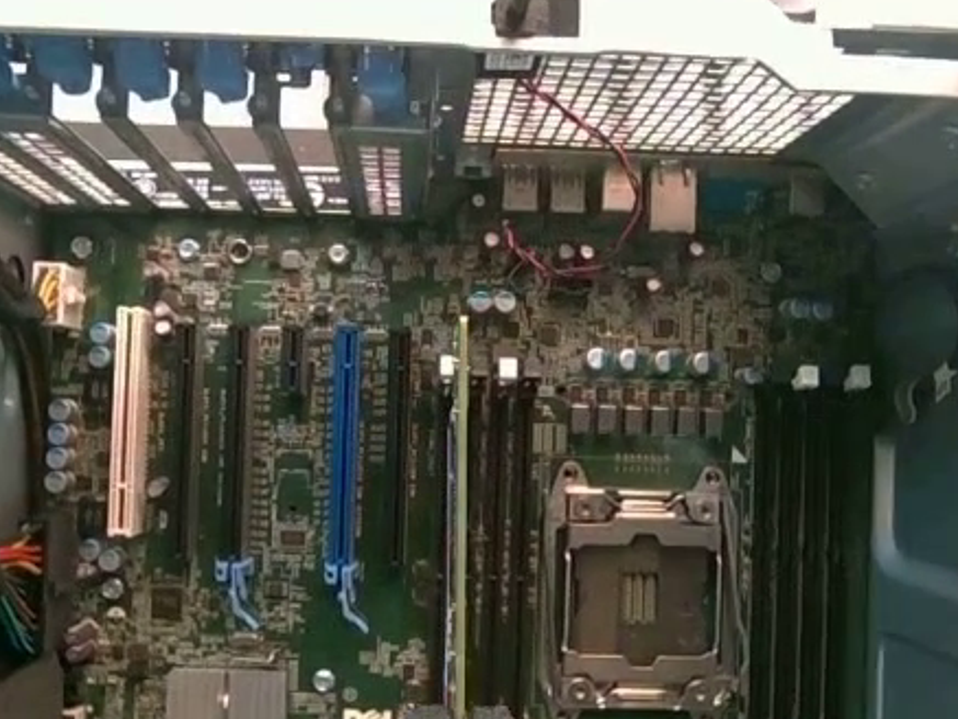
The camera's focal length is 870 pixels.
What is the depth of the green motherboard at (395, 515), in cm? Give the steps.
Actual span ≈ 30.2 cm
Endpoints: (80, 511), (856, 522)
Apparent span = √((856 − 80)² + (522 − 511)²) = 776 px
Depth = focal length × actual span ÷ apparent span = 870 × 30.2 ÷ 776 = 33.9 cm
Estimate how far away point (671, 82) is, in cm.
24.0
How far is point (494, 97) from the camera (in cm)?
26.0
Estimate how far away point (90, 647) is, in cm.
32.9
